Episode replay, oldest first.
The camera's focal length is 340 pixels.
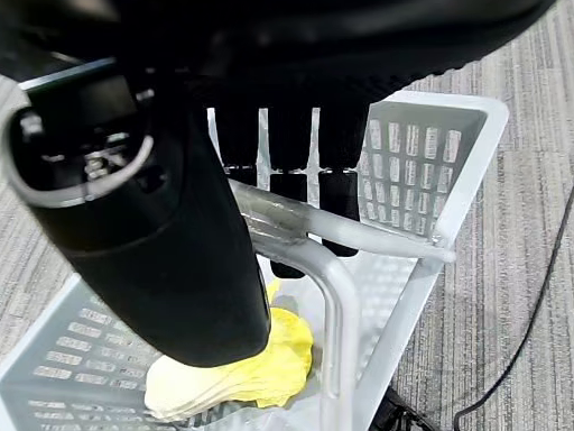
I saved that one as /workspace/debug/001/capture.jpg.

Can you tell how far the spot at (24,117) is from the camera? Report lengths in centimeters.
5.8 cm
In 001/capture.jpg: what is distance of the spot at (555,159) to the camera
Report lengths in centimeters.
66.1 cm
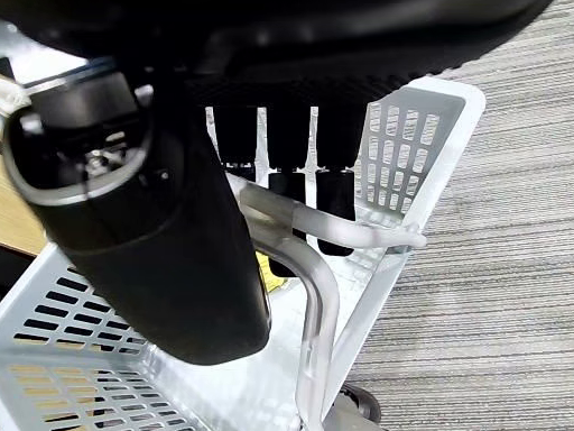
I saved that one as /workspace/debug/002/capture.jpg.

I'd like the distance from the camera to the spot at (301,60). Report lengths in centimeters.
5.4 cm
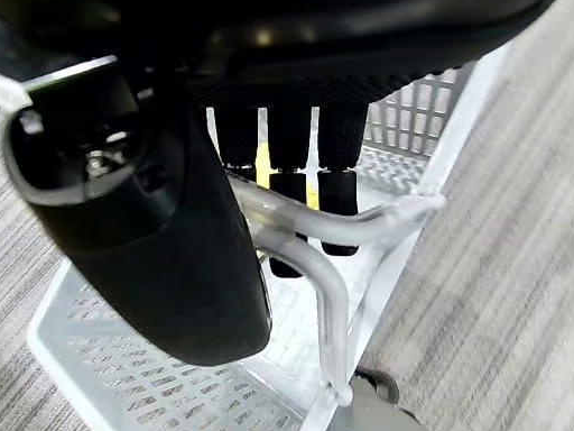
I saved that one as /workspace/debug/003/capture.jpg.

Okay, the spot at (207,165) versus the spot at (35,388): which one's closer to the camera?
the spot at (207,165)
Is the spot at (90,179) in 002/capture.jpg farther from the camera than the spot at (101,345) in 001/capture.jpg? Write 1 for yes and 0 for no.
0
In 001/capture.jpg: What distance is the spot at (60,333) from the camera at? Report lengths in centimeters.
29.4 cm
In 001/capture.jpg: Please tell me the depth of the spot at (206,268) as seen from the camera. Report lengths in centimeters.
7.0 cm
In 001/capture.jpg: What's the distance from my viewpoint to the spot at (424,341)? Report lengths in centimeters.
58.3 cm
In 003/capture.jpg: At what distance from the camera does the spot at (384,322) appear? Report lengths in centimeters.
58.2 cm
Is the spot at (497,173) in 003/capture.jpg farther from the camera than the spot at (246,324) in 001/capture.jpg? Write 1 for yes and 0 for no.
1
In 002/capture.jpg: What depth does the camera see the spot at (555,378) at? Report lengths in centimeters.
51.5 cm
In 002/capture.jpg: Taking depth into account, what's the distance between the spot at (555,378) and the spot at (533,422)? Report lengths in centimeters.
7.2 cm
